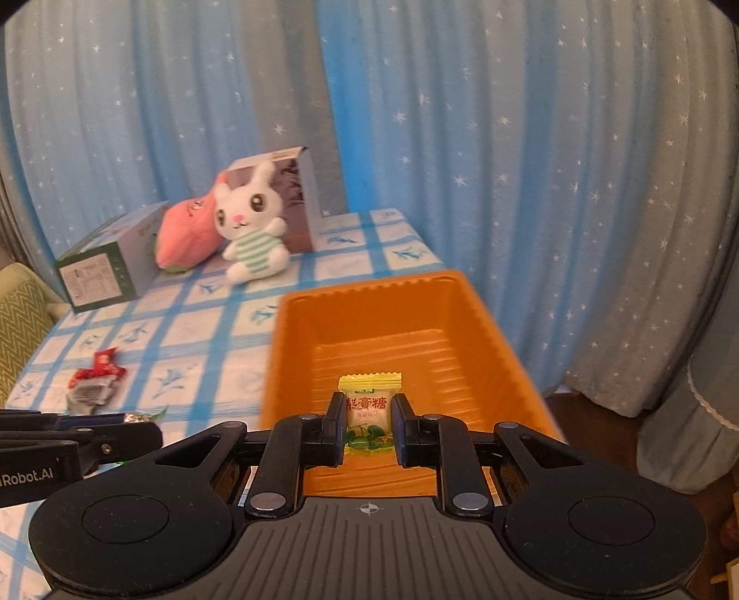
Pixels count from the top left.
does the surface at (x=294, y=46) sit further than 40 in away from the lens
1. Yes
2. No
2. No
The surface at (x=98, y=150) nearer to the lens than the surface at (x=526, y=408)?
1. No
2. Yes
1. No
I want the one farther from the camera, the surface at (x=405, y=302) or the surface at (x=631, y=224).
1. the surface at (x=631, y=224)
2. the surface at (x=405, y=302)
1. the surface at (x=631, y=224)
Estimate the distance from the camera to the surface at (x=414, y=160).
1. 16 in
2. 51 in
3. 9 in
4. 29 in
4. 29 in
